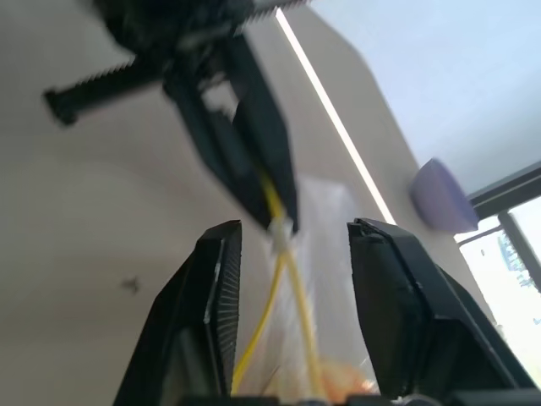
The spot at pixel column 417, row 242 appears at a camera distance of 3 in.
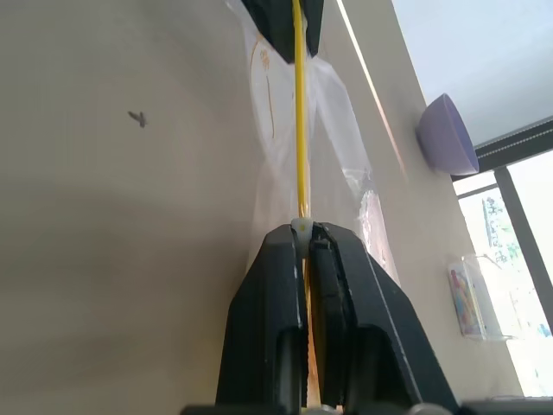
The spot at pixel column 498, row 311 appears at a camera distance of 17 in.
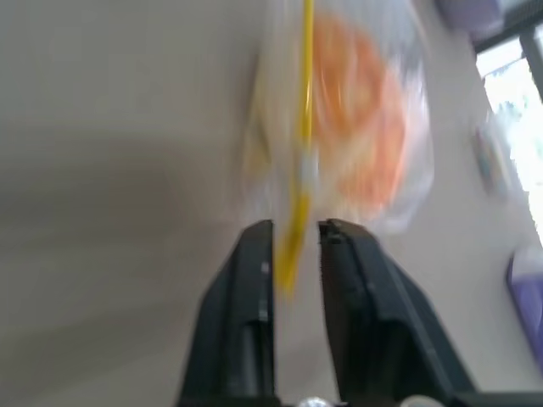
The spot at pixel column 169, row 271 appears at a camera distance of 4 in.
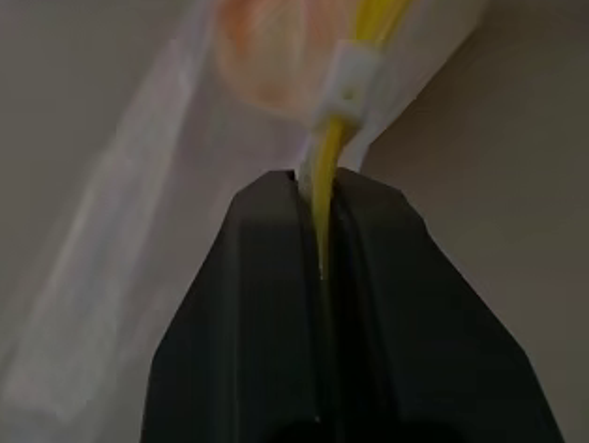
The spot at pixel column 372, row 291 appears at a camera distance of 3 in.
